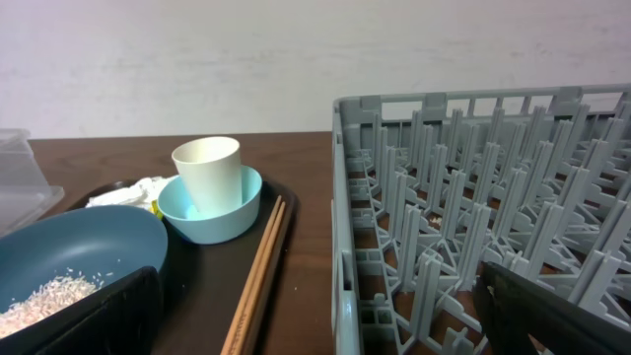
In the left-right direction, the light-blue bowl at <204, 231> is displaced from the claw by 11.6 centimetres to the left.
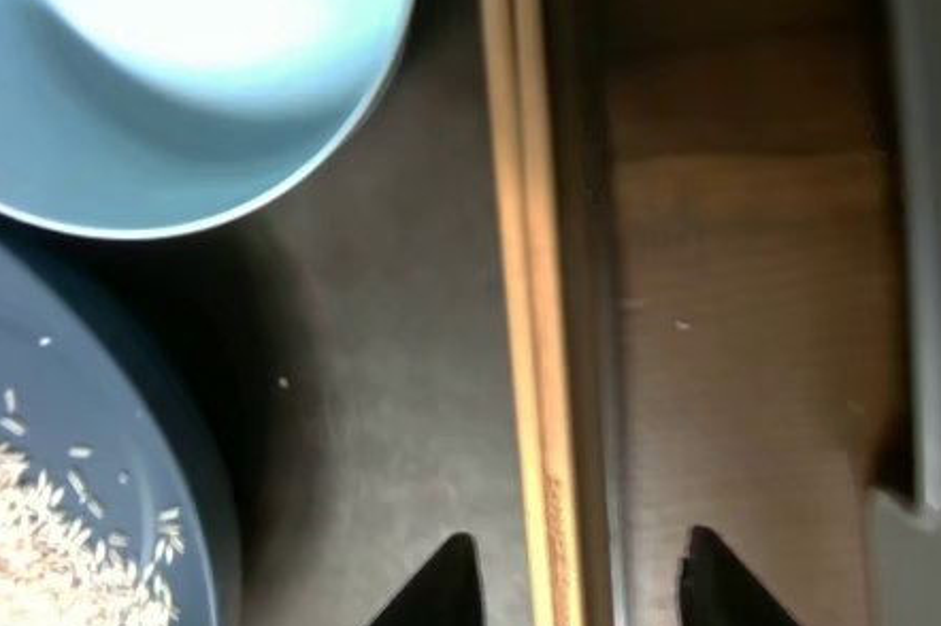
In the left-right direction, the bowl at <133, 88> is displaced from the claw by 10.8 centimetres to the left.
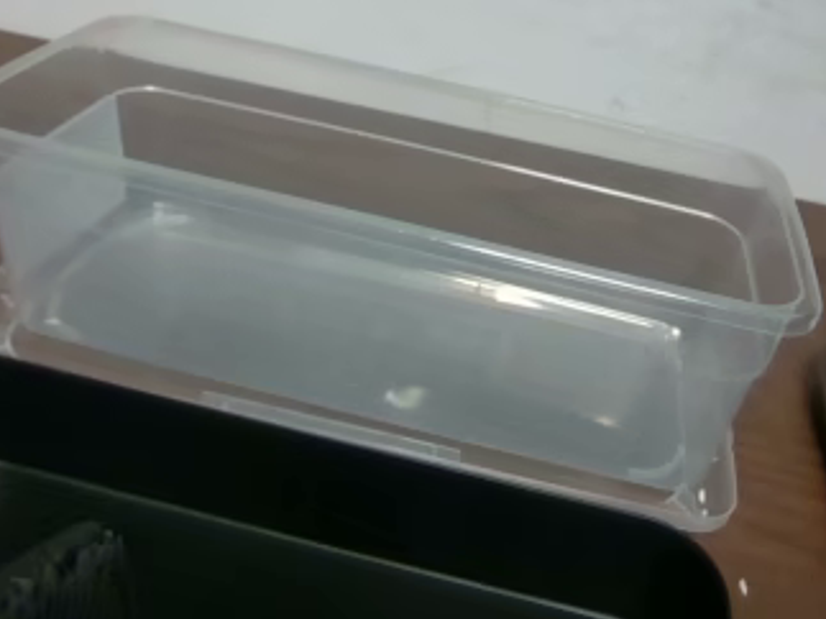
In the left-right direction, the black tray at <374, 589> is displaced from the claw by 3.7 centimetres to the left.
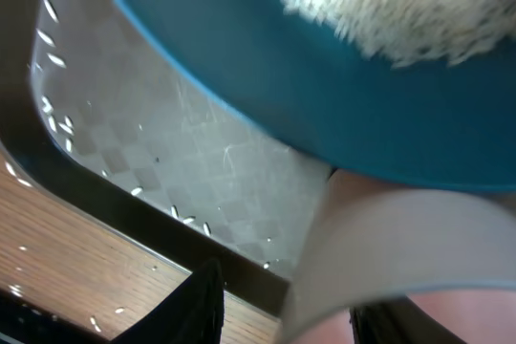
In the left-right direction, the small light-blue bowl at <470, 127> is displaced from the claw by 5.8 centimetres to the right.
